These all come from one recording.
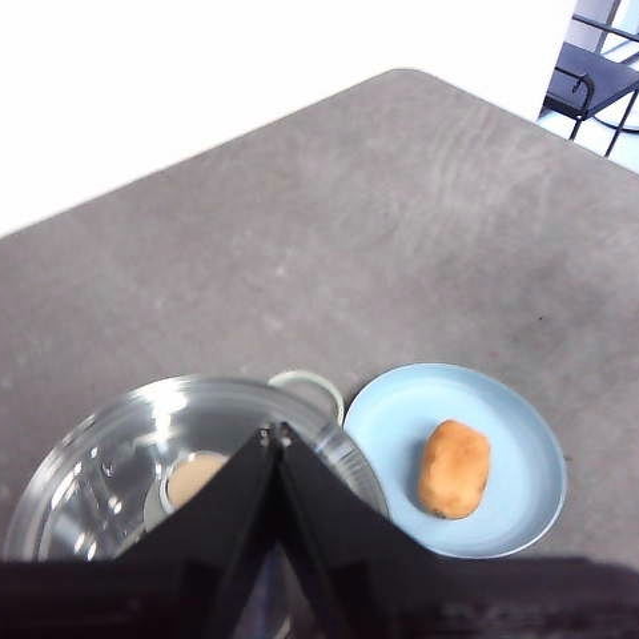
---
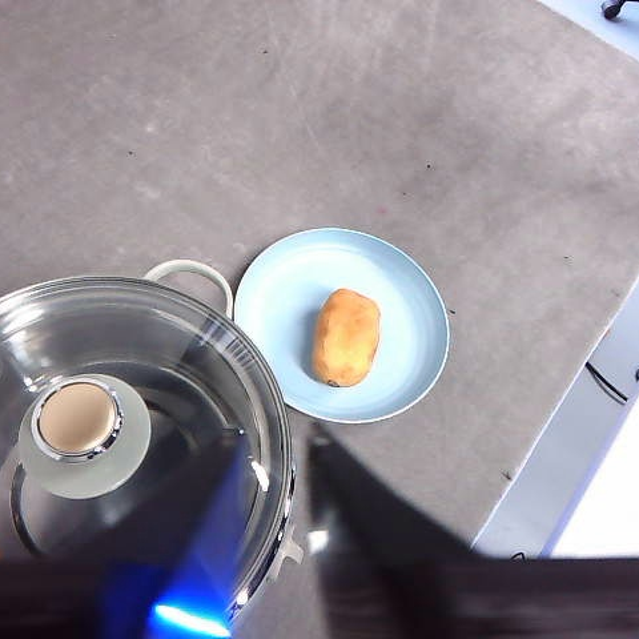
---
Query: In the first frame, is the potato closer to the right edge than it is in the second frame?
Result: Yes
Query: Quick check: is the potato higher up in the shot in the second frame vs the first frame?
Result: Yes
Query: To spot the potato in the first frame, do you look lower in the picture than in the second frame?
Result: Yes
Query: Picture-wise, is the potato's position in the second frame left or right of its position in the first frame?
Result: Left
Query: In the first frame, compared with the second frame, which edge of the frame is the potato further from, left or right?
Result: Left
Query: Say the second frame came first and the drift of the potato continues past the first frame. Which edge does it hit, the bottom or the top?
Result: The bottom
